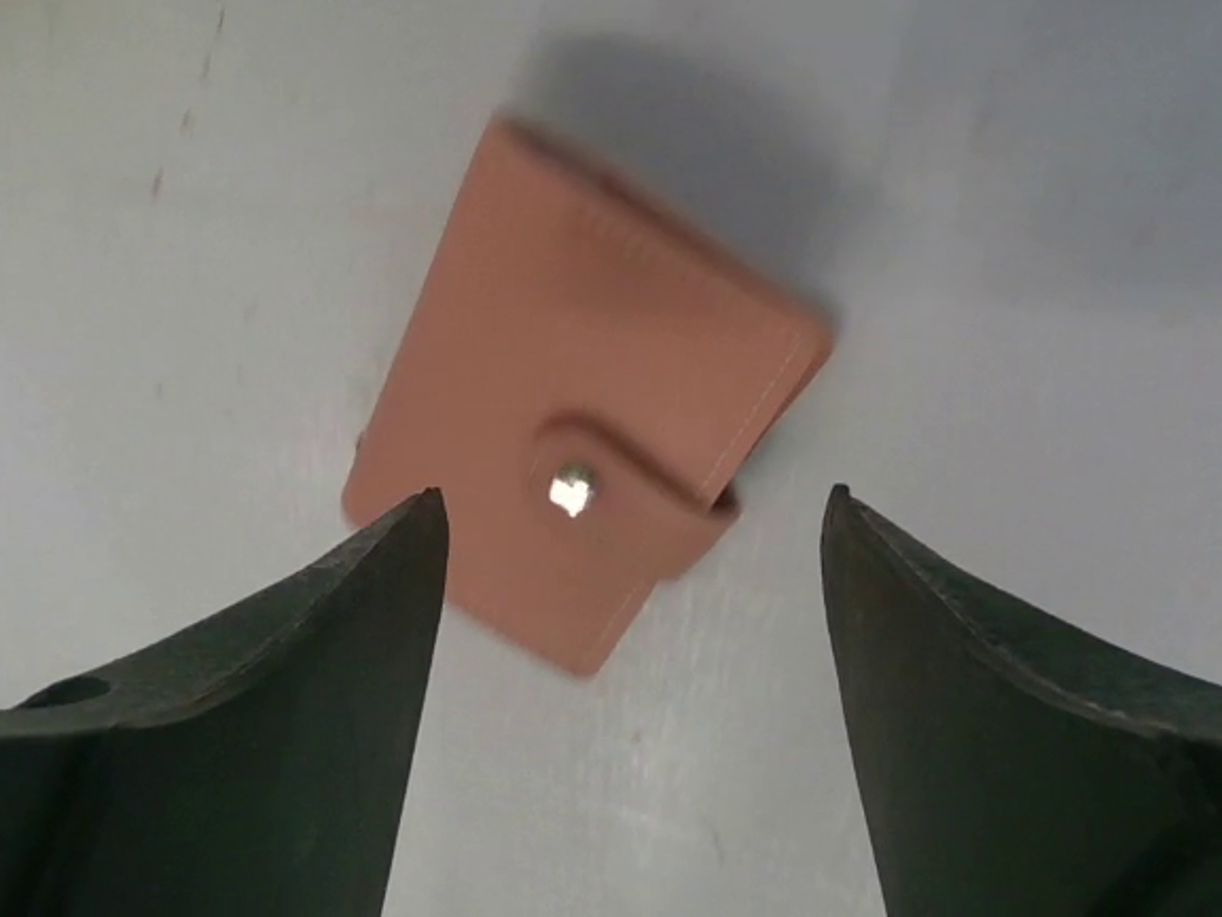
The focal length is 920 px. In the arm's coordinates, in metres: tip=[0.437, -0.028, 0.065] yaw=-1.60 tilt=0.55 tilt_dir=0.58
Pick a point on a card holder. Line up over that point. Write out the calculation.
Card holder: pixel (604, 365)
Spot straight below the gripper: (678, 442)
Error right in the picture ≈ -0.015 m
Error up in the picture ≈ 0.014 m
Picture right, in the arm's axes = (cos(yaw), sin(yaw)) = (cos(-1.60), sin(-1.60)) = (-0.029, -1.000)
Picture up, in the arm's axes = (-sin(yaw), cos(yaw)) = (1.000, -0.029)
Move = error right · picture right + error up · picture up = -0.015 · (-0.029, -1.000) + 0.014 · (1.000, -0.029) = (0.014, 0.015) m
Goal = tip + move = (0.437, -0.028) + (0.014, 0.015) = (0.451, -0.013) m
Distance to move = √(0.014² + 0.015²) = 0.021 m
Lined up to begin with (within 0.02 m)? 0.021 ≥ 0.02, so no
